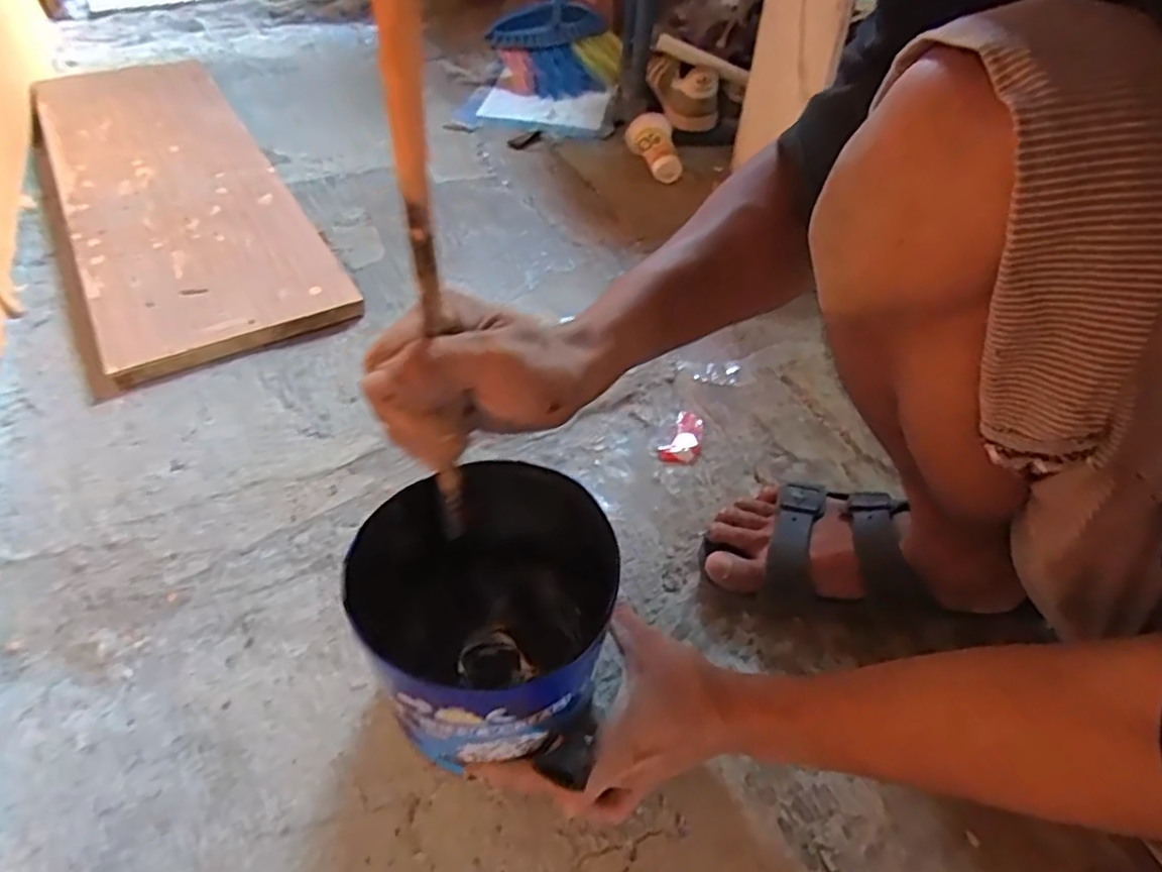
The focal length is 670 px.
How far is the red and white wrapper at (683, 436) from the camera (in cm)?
66.1
